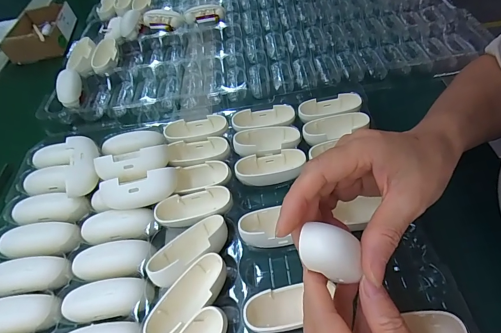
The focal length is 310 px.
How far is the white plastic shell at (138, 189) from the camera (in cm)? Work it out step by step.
Edges: (100, 198), (178, 181)
True size ≈ 7.3 cm
Size in pixels = sqrt((178 - 100)^2 + (198 - 181)^2) = 80 px
Depth = focal length * true size / size in pixels = 310 * 7.3 / 80 = 28.3 cm
